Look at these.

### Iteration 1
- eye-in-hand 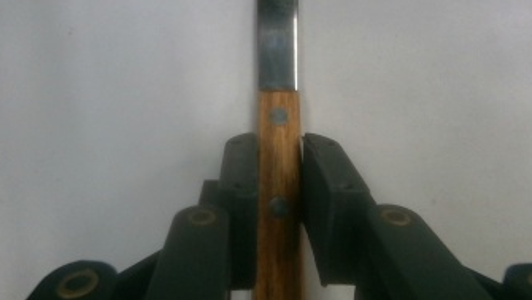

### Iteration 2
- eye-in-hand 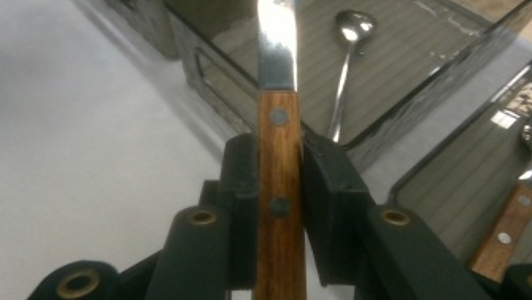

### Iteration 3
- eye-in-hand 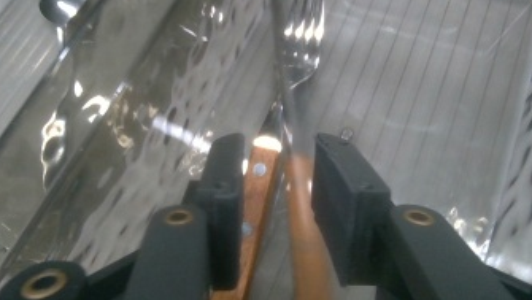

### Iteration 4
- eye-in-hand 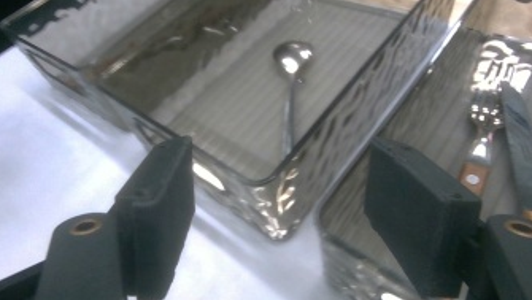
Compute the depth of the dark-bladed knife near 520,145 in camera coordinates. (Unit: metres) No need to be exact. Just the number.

0.23

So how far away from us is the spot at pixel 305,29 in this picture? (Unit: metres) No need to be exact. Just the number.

0.35

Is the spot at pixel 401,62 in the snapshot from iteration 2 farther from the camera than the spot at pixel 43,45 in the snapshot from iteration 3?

Yep.

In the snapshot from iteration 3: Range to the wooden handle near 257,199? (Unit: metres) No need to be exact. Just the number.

0.15

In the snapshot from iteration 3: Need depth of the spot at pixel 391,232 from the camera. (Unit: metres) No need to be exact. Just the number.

0.07

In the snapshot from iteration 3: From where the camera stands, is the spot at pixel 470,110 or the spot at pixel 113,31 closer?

spot at pixel 113,31

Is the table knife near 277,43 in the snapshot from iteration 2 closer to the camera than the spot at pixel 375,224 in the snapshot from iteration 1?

Nope.

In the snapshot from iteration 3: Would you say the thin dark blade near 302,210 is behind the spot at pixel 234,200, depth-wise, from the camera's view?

Yep.

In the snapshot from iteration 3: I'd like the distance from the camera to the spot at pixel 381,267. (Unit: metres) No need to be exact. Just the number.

0.07

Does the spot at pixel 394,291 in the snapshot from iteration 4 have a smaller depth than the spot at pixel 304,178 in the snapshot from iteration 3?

Yep.

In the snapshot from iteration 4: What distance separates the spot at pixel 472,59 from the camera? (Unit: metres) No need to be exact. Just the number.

0.28

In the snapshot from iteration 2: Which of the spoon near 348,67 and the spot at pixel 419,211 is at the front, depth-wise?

spot at pixel 419,211

